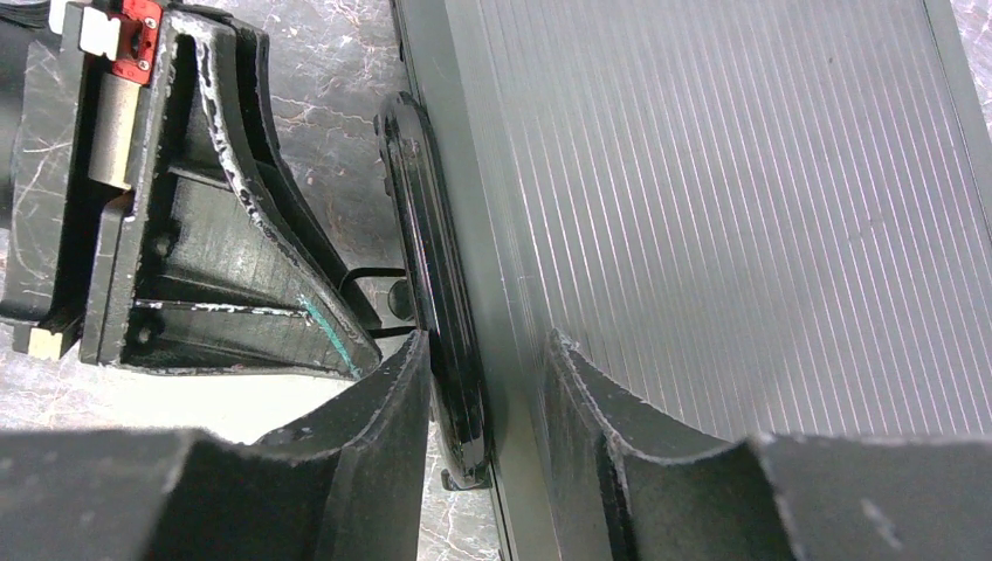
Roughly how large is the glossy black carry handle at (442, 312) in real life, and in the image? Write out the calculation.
True size ≈ 12.9 cm
Edge pixels: (395, 93), (480, 487)
Apparent size = sqrt((480 - 395)^2 + (487 - 93)^2) = 403 px
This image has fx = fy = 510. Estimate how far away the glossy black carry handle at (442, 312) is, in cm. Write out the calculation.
Distance from the camera = focal length * true size / apparent size = 510 * 12.9 / 403 = 16.3 cm
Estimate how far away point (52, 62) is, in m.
0.110
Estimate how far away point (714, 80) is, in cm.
17.2
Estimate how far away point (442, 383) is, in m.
0.151
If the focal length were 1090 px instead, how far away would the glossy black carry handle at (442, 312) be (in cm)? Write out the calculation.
Distance from the camera = focal length * true size / apparent size = 1090 * 12.9 / 403 = 34.9 cm
